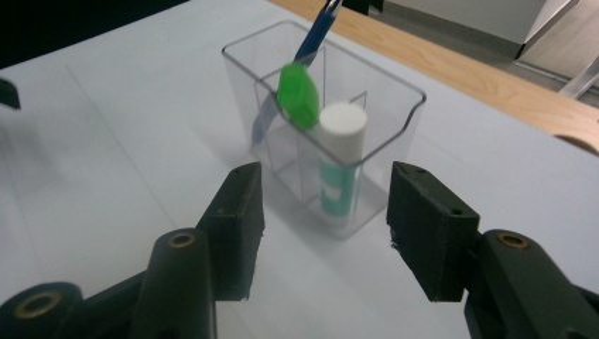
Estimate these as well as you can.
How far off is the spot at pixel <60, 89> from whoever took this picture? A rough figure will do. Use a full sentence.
The range from the camera to the spot at pixel <60, 89> is 37 cm.
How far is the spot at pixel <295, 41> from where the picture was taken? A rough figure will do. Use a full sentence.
From the lens, the spot at pixel <295, 41> is about 24 cm away.
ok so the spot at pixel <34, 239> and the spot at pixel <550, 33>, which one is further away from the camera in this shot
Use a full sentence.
Between the spot at pixel <34, 239> and the spot at pixel <550, 33>, the object deeper in the scene is the spot at pixel <550, 33>.
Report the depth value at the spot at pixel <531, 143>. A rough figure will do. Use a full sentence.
The estimated depth of the spot at pixel <531, 143> from the camera is 27 cm.
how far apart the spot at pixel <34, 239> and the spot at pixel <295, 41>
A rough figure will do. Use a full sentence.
From the spot at pixel <34, 239> to the spot at pixel <295, 41> it is 26 cm.
